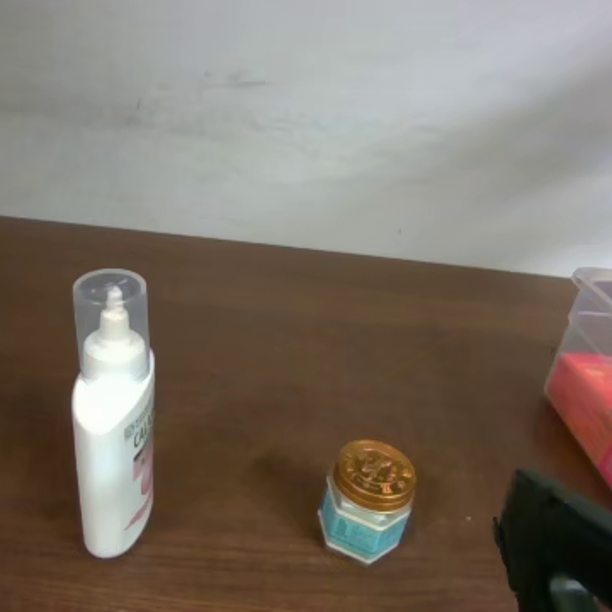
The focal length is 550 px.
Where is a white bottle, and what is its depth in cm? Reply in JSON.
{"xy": [114, 383], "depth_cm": 22.6}
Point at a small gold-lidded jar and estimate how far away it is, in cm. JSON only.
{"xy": [364, 510], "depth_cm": 26.3}
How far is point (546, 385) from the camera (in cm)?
41.6
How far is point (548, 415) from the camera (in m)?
0.404
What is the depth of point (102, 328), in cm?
22.0
